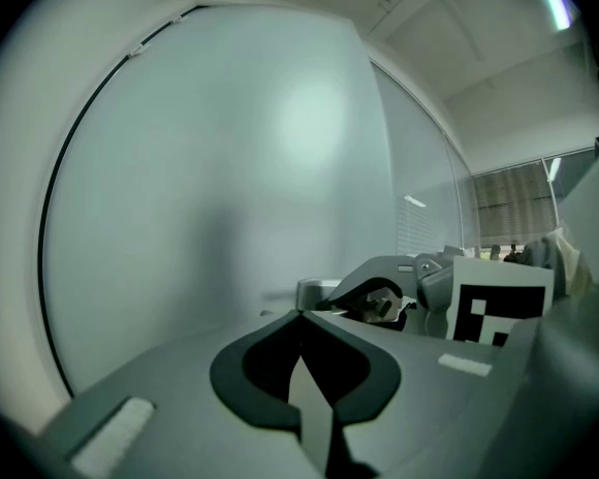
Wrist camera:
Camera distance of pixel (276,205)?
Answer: About 34.1 cm
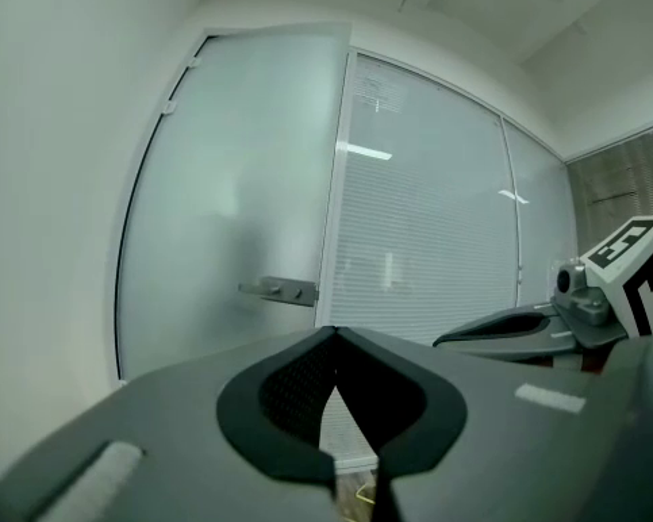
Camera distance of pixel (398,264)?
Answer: About 84.8 cm
